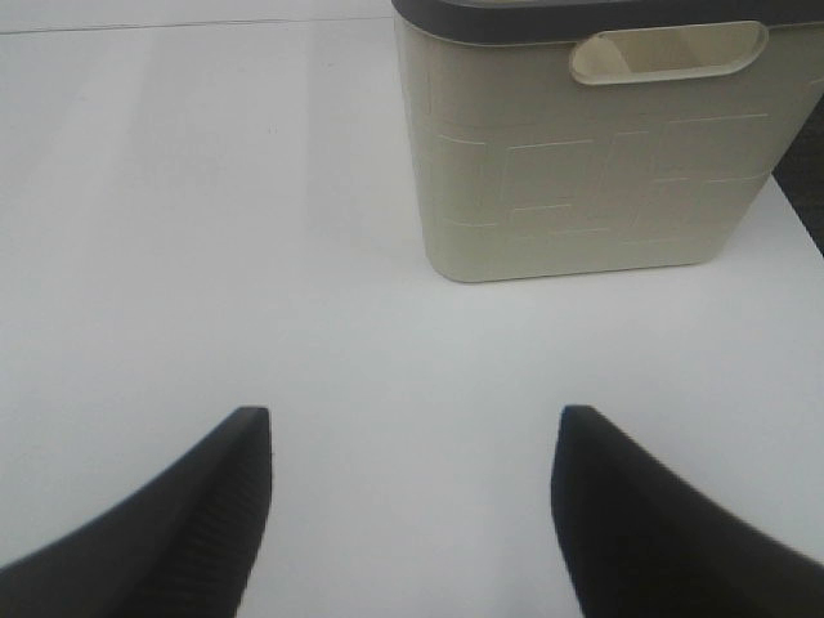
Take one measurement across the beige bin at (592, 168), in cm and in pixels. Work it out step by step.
Actual size ≈ 21.9 cm
Edge pixels: (411, 141), (792, 141)
Size in the image = 792 - 411 = 381 px
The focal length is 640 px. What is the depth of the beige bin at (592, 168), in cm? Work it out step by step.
Depth = focal length · actual size / size in the image = 640 · 21.9 / 381 = 36.8 cm
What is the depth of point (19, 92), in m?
0.616
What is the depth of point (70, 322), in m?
0.447
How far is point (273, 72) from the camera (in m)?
0.635
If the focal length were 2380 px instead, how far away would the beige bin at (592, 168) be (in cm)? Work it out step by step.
Depth = focal length · actual size / size in the image = 2380 · 21.9 / 381 = 136.8 cm
